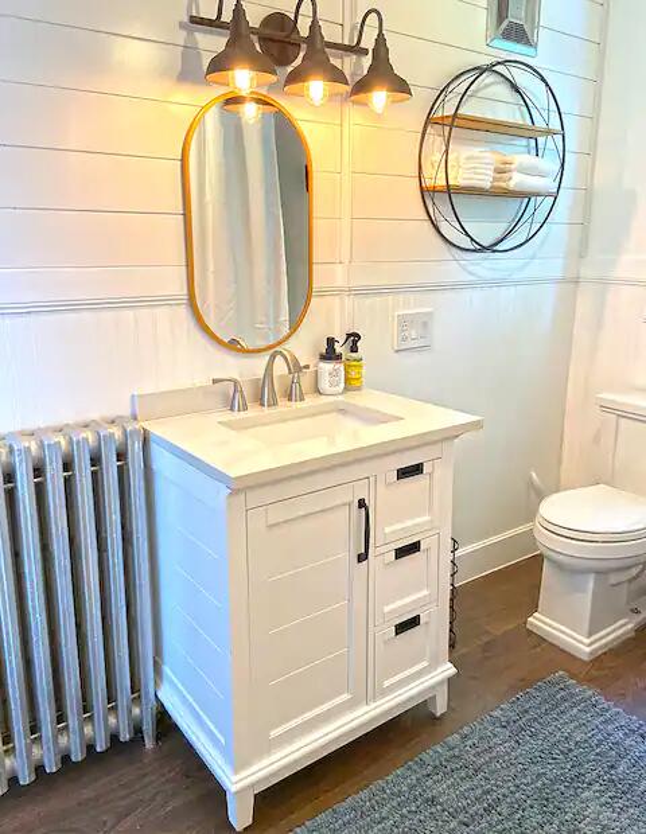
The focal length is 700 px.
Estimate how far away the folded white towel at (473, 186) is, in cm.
228.3
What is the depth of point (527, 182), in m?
2.381
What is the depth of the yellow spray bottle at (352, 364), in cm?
217.3
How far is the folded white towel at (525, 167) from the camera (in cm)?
238.5
